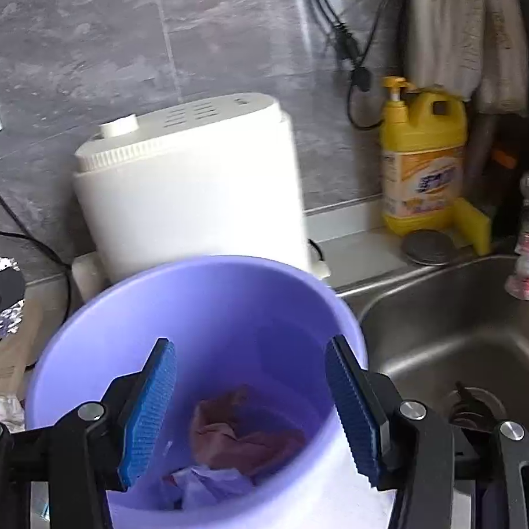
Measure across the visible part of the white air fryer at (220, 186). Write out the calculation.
True span ≈ 18.8 cm
Edge pixels: (78, 203), (300, 178)
Apparent span = √((300 - 78)² + (203 - 178)²) = 223 px
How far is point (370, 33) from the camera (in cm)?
42.0
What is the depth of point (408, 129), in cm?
43.4
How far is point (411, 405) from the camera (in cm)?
7.4
